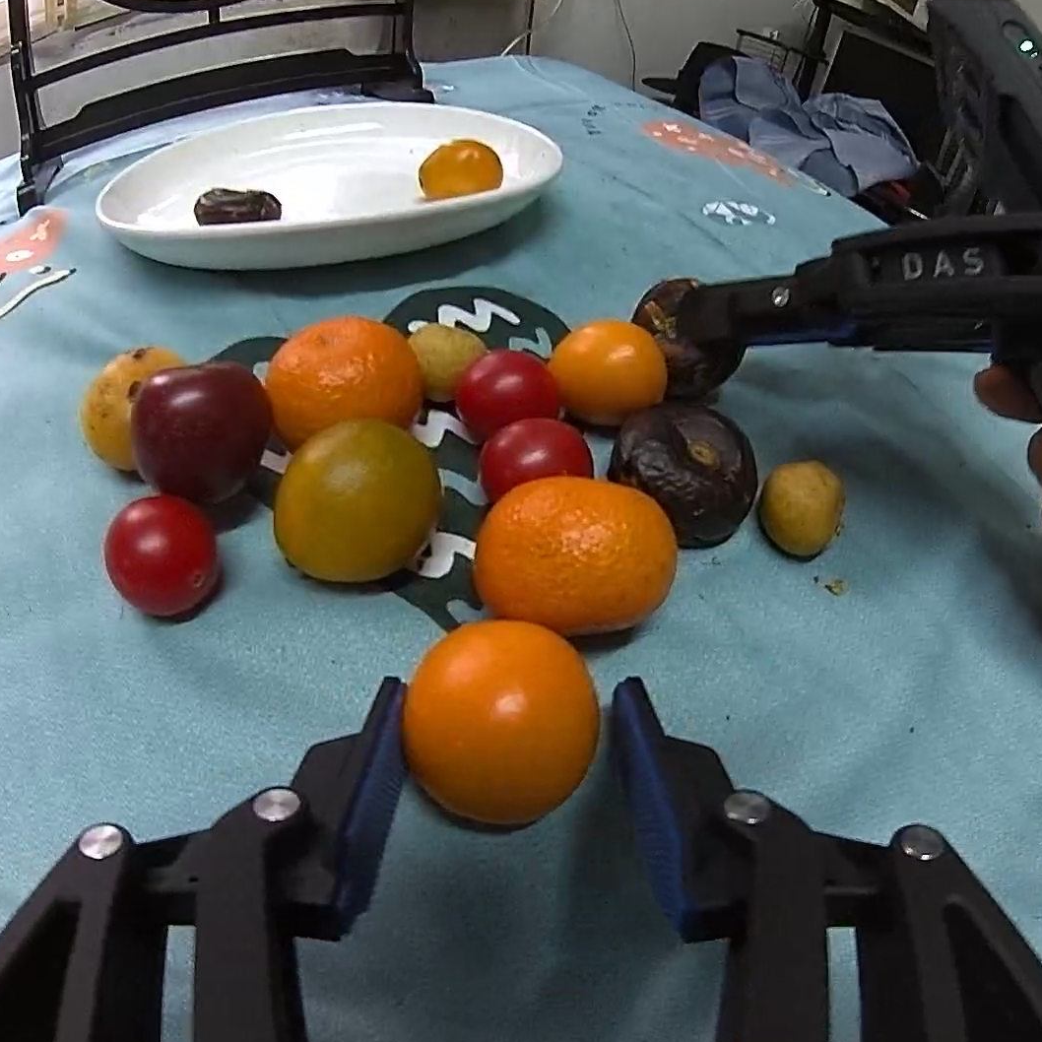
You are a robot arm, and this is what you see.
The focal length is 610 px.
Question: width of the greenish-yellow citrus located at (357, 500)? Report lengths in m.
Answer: Something like 0.039 metres.

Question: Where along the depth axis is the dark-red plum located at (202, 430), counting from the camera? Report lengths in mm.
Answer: The camera is 132 millimetres from the dark-red plum located at (202, 430).

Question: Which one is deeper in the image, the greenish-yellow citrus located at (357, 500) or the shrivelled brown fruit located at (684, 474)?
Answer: It would be the shrivelled brown fruit.

